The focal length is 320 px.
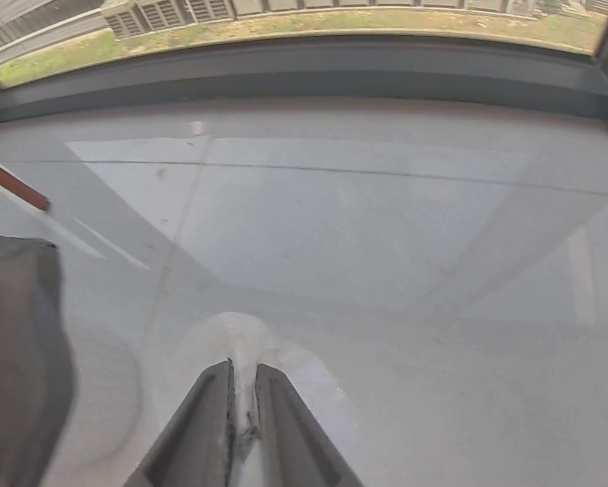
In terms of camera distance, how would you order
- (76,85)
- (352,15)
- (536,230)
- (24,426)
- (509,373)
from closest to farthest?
(24,426) → (509,373) → (536,230) → (352,15) → (76,85)

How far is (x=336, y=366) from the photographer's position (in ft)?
1.117

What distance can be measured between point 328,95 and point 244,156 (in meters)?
0.168

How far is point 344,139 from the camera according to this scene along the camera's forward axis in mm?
453

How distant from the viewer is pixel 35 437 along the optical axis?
17.0 centimetres

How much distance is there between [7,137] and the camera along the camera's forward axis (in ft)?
1.972

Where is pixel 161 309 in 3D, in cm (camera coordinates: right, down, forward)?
(-18.0, 8.8, 38.3)

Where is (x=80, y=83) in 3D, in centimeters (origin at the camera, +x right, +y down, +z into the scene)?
(-48.9, -35.2, 54.4)

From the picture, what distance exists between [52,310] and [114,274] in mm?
213

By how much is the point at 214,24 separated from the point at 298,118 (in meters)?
0.237

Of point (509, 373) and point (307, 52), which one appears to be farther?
point (307, 52)

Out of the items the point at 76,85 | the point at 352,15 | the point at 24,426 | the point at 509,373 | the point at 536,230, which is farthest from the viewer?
the point at 76,85

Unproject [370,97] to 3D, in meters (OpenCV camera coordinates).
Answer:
(0.111, -0.225, 0.475)

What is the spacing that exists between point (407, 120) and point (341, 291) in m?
0.272

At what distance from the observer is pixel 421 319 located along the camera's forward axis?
34.9cm

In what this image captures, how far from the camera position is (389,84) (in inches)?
17.58

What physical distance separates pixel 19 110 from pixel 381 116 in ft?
2.874

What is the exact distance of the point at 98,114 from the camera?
560 mm

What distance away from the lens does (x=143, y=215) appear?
0.443 meters

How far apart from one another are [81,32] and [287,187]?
22.06 inches

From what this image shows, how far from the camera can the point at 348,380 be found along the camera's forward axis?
1.093ft

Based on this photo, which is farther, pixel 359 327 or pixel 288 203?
pixel 288 203

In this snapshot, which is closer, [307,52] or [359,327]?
[359,327]
